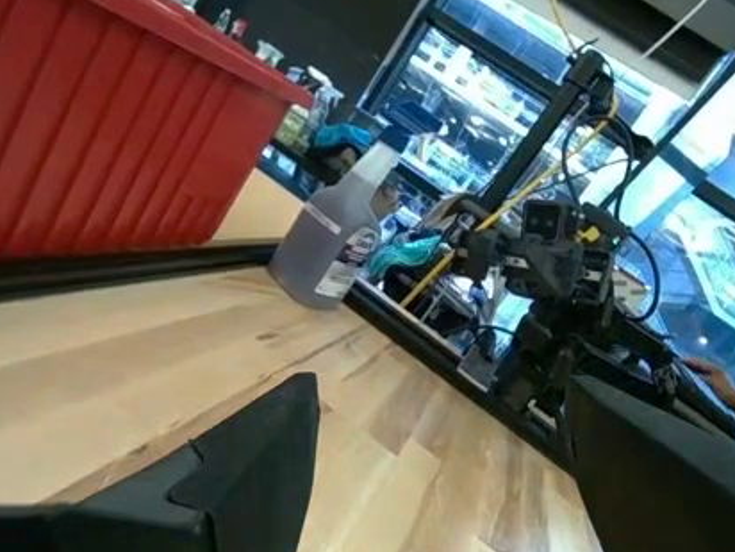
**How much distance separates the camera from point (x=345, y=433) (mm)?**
492 mm

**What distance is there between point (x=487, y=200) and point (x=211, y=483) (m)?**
1.273 m

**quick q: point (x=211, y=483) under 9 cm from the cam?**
yes

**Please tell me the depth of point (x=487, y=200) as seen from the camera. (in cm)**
128.9 cm

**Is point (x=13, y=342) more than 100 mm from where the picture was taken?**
yes

